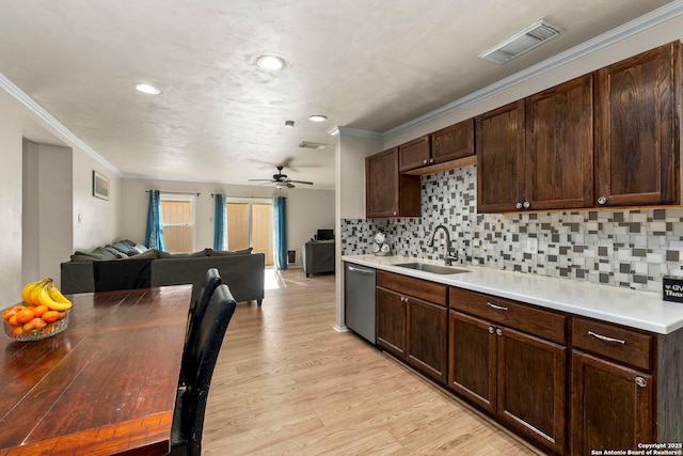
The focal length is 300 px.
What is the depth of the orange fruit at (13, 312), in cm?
117.4
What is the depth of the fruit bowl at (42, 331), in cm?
120.4
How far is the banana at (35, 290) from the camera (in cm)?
131.9
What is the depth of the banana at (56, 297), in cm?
127.9
